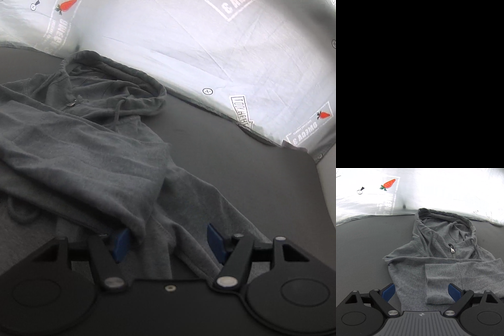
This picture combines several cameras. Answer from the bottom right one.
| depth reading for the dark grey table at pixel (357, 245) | 0.27 meters |
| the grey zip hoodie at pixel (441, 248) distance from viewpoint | 0.25 meters |
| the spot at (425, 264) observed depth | 0.21 meters |
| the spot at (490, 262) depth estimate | 0.22 meters |
